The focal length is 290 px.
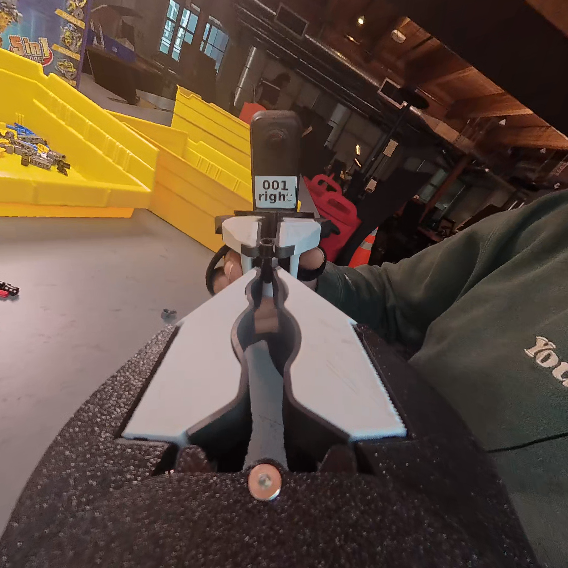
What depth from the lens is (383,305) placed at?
417 mm

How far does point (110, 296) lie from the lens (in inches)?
10.54

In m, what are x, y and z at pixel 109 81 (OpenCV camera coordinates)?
(-0.475, -0.546, 0.792)

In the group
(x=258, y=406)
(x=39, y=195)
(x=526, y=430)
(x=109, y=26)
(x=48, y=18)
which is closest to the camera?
(x=526, y=430)

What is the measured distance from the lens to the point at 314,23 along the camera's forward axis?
16.187 ft

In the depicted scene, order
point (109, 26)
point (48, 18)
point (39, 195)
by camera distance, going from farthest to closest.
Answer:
point (109, 26), point (48, 18), point (39, 195)

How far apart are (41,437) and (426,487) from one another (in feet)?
0.653

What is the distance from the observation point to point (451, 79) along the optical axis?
5110mm

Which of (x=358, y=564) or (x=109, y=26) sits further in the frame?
(x=109, y=26)

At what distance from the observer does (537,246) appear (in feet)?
0.953

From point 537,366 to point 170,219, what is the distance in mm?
458

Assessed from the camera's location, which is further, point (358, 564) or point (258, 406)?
point (258, 406)

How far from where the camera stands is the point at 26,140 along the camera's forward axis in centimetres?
42.7

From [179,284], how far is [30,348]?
0.162 m

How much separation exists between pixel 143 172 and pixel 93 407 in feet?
1.297

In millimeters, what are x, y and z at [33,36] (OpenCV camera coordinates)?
(-385, -378, 447)

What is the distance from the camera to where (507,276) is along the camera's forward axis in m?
0.295

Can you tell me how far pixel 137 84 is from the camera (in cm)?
85.0

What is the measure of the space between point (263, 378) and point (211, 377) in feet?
0.710

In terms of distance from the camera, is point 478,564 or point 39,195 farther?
point 39,195

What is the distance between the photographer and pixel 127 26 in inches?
133.79

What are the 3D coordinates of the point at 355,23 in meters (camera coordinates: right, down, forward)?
(1.151, -4.252, 5.014)

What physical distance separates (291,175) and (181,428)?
0.817ft
